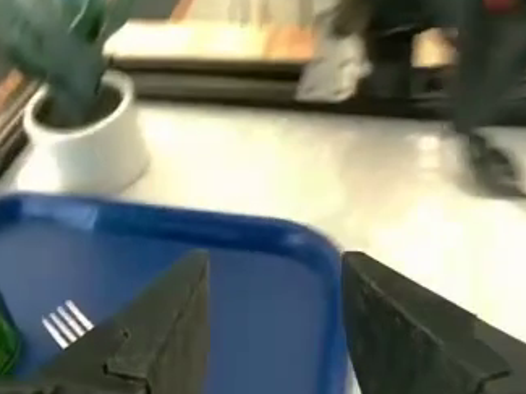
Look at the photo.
Suppose you tipped the photo onto its side so its top edge faced right. Which of the fork located at 67,323 or the potted plant located at 52,20 would sit nearer the right edge?
A. the fork B. the potted plant
Answer: B. the potted plant
If this picture were projected onto a screen, which side would the fork located at 67,323 be on for the audience in front: left or right?
A. left B. right
Answer: A. left
